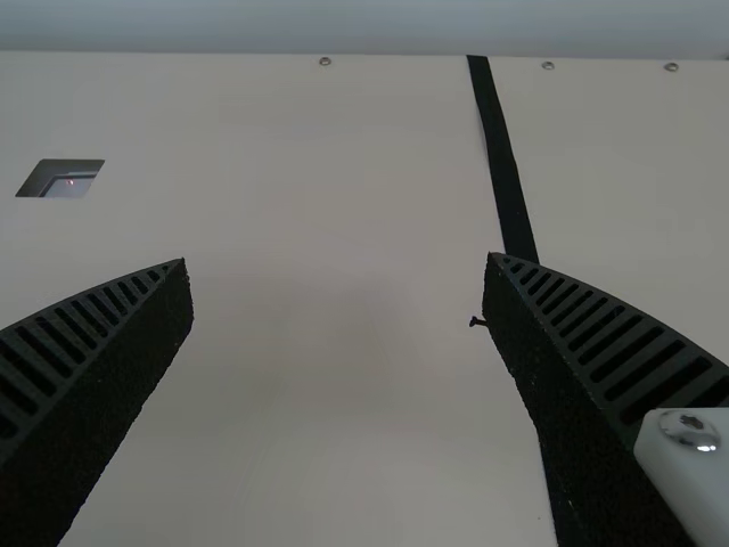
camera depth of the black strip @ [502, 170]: 0.399 m
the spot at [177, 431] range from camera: 0.265 m
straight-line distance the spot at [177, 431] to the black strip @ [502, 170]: 0.328 m
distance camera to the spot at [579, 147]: 0.418 m
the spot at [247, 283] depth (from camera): 0.330 m
